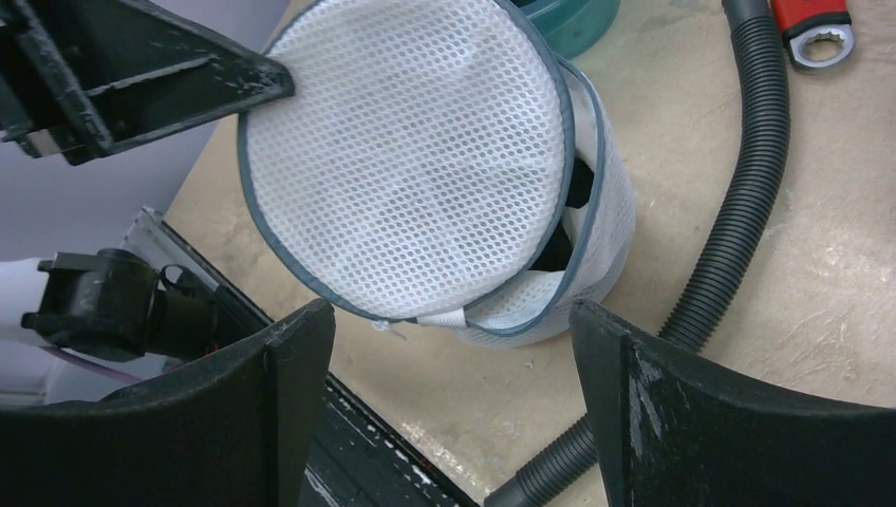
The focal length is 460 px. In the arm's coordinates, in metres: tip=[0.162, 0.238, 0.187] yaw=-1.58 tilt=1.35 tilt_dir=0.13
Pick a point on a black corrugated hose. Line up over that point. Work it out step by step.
Black corrugated hose: pixel (567, 458)
Going straight down, the gripper lands at: (598, 382)
Offset right in the picture ~ -0.018 m
Offset up in the picture ~ -0.045 m
Picture right, in the arm's axes = (cos(yaw), sin(yaw)) = (cos(-1.58), sin(-1.58)) = (-0.009, -1.000)
Picture up, in the arm's axes = (-sin(yaw), cos(yaw)) = (1.000, -0.009)
Move = offset right * picture right + offset up * picture up = -0.018 * (-0.009, -1.000) + (-0.045) * (1.000, -0.009) = (-0.045, 0.018) m
Target = tip + move = (0.162, 0.238) + (-0.045, 0.018) = (0.117, 0.256) m
Distance to move = sqrt((-0.045)**2 + 0.018**2) = 0.048 m
Lined up before moving (within 0.02 m)? 0.048 >= 0.02, so no
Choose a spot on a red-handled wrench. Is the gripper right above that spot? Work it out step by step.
Red-handled wrench: pixel (819, 25)
Going straight down, the gripper lands at: (598, 382)
Offset right in the picture ~ 0.164 m
Offset up in the picture ~ 0.197 m
Picture right, in the arm's axes = (cos(yaw), sin(yaw)) = (cos(-1.58), sin(-1.58)) = (-0.009, -1.000)
Picture up, in the arm's axes = (-sin(yaw), cos(yaw)) = (1.000, -0.009)
Move = offset right * picture right + offset up * picture up = 0.164 * (-0.009, -1.000) + 0.197 * (1.000, -0.009) = (0.196, -0.166) m
Target = tip + move = (0.162, 0.238) + (0.196, -0.166) = (0.358, 0.072) m
Distance to move = sqrt(0.196**2 + (-0.166)**2) = 0.257 m
Lined up (within 0.02 m)? 0.257 >= 0.02, so no
